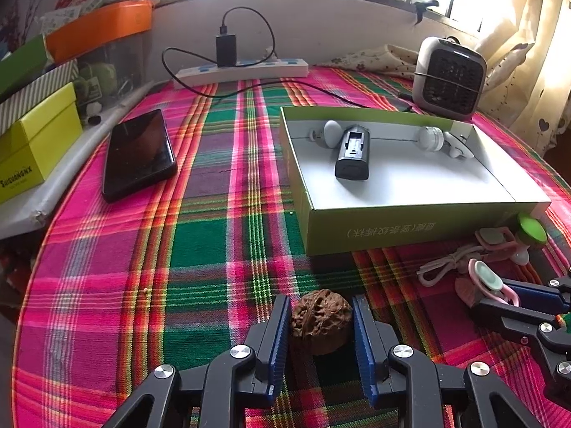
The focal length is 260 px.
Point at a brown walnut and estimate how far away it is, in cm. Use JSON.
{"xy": [321, 321], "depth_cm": 10.2}
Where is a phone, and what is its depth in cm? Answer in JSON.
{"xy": [139, 154], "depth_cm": 19.2}
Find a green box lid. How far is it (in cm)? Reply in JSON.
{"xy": [404, 229], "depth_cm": 14.5}
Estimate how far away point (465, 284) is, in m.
0.137
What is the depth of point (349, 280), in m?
0.143
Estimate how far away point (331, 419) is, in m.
0.093
